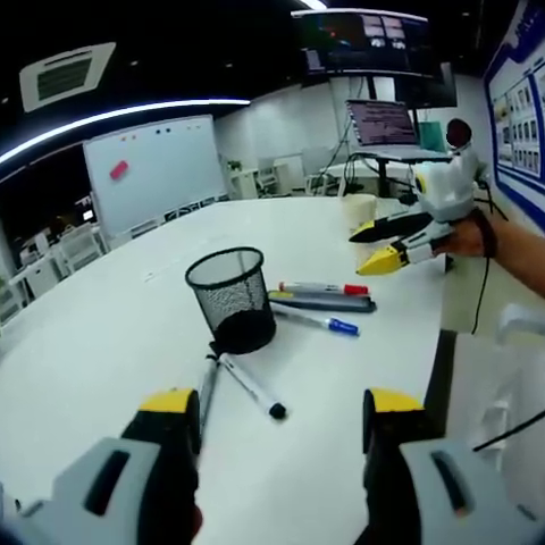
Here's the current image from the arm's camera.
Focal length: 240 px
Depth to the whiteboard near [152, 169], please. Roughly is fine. The z-distance from the camera to the whiteboard near [152, 169] is 116 centimeters.
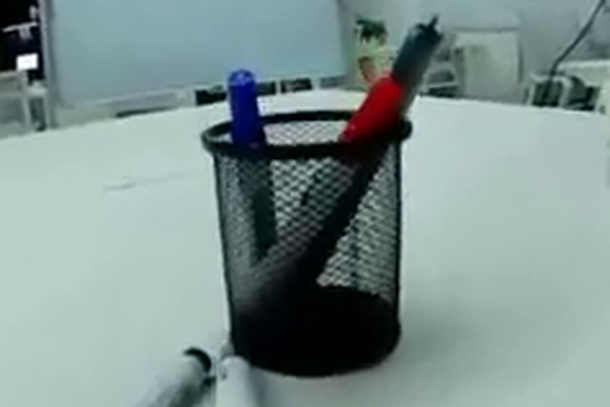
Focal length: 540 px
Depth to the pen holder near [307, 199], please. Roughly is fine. The z-distance from the camera to the pen holder near [307, 199] is 19 centimeters.
